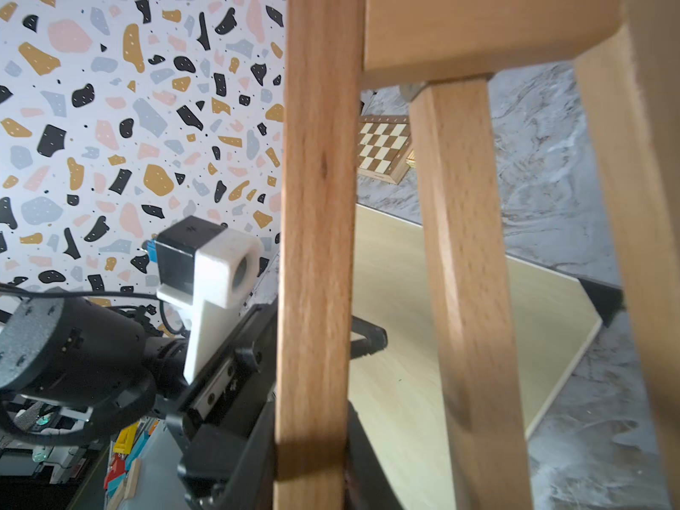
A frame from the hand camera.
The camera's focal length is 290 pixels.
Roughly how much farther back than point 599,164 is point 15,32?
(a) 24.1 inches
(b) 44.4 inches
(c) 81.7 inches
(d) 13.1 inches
d
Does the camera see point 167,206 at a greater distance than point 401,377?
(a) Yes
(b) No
a
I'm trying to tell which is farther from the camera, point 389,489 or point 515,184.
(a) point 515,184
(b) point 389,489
a
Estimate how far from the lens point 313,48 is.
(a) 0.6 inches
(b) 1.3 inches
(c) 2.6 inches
c
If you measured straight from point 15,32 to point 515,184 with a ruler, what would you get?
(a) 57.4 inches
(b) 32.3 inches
b
